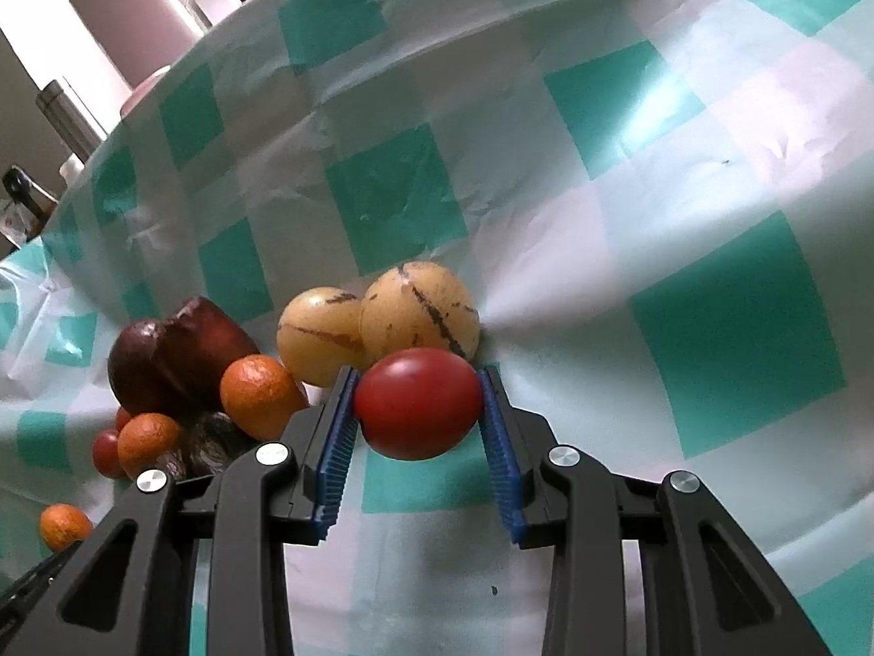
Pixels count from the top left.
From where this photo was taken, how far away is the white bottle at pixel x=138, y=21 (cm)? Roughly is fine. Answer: 35 centimeters
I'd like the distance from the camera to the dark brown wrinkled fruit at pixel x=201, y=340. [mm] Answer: 174 millimeters
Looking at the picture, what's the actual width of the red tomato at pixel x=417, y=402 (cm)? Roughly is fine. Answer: 3 centimeters
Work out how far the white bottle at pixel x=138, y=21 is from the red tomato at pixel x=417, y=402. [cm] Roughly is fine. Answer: 57 centimeters
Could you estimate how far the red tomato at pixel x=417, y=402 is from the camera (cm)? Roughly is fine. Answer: 10 centimeters
